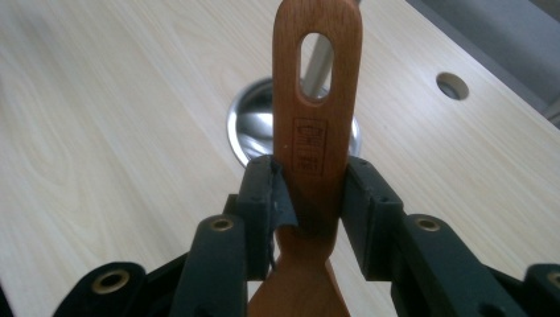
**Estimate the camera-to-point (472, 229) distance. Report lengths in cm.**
30.4 cm.

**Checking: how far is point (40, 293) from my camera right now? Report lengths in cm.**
21.2 cm.

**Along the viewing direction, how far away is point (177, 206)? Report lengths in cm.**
25.7 cm.

